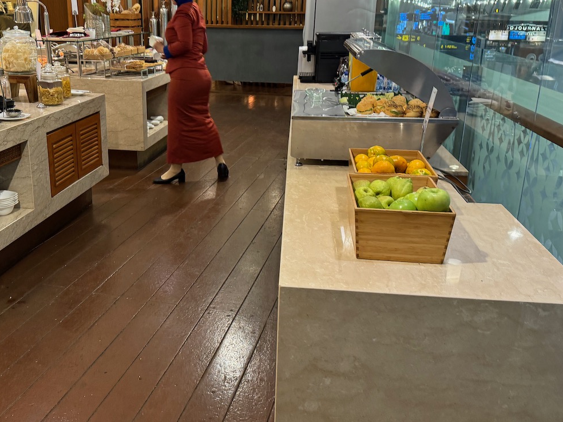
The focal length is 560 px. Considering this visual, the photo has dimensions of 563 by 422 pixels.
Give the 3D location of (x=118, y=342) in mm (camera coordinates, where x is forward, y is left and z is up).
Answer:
(2620, 769, -619)

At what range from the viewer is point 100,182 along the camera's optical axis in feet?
16.3

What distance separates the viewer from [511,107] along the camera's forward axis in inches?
97.4

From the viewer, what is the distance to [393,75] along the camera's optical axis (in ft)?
8.67

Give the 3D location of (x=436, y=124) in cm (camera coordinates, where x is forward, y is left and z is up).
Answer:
(246, -65, 37)

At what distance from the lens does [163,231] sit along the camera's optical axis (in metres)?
3.94

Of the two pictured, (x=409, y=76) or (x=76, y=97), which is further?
(x=76, y=97)

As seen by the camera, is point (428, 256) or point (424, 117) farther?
point (424, 117)

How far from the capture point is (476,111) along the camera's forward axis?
2.91 meters

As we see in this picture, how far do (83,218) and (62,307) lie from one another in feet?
4.37

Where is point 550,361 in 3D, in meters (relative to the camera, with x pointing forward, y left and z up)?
(1.59, -0.71, -0.39)

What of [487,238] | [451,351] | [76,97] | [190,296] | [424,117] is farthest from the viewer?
[76,97]

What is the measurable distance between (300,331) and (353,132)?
1221 millimetres

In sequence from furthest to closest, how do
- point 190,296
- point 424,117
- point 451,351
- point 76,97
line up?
point 76,97 > point 190,296 > point 424,117 > point 451,351

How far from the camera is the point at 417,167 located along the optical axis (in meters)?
2.13

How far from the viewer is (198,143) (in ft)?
16.2

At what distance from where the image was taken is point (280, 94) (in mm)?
10458

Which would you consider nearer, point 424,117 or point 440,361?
point 440,361

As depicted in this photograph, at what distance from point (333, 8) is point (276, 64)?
4.23 m

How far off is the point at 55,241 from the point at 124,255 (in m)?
0.54

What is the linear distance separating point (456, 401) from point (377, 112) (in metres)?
1.42

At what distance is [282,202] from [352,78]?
4.25 ft

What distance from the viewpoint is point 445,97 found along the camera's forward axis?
8.16ft
